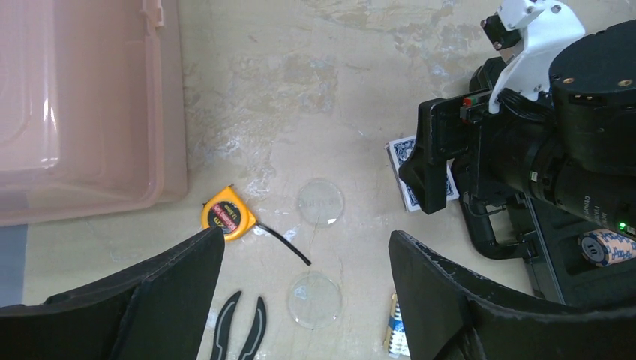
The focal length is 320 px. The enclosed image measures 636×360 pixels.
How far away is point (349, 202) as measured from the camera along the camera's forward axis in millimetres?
415

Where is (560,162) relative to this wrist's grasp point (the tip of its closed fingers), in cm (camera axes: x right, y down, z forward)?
(16.3, -3.7, 6.0)

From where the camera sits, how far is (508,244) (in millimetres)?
382

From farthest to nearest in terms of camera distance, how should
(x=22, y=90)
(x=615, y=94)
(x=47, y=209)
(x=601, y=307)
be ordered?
(x=601, y=307), (x=47, y=209), (x=22, y=90), (x=615, y=94)

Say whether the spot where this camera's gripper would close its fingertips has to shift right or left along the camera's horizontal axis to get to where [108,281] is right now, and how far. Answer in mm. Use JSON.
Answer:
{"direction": "left", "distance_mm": 49}

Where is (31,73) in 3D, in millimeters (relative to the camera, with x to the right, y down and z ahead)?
(-186, -69, 206)

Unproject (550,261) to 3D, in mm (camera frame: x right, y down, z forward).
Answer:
(257, 90, 359)

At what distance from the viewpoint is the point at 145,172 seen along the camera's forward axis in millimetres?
287

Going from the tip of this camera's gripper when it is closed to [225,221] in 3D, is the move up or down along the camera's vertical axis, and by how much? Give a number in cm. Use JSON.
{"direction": "down", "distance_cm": 2.4}

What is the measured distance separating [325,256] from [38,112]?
0.307 meters

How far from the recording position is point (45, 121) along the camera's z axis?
206 millimetres

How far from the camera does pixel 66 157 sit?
212 millimetres

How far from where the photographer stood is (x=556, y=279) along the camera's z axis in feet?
1.174

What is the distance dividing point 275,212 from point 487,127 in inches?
10.26

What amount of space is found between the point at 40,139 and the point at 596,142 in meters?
0.321

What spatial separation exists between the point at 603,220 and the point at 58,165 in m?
0.343

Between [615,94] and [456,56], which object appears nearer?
[615,94]

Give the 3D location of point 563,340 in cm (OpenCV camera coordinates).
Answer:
(3.5, 2.3, 4.7)

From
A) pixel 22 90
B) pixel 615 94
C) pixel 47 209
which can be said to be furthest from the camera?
pixel 47 209

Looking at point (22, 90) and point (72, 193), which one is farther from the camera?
point (72, 193)

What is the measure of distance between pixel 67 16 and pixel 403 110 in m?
0.355

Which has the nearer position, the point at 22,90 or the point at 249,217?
the point at 22,90

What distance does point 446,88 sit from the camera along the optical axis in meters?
0.437

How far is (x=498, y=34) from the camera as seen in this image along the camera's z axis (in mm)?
227

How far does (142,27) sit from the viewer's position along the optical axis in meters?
0.308

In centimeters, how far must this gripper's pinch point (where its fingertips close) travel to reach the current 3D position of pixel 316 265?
26.9

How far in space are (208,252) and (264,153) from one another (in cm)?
30.2
